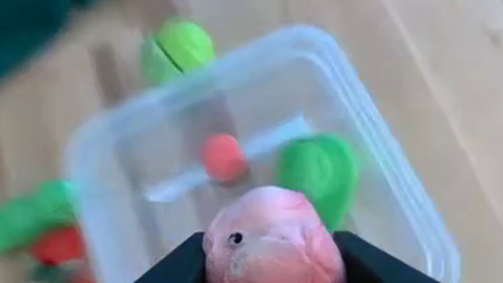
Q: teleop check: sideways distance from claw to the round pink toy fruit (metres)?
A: 0.003 left
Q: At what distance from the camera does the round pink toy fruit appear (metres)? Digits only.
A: 0.088
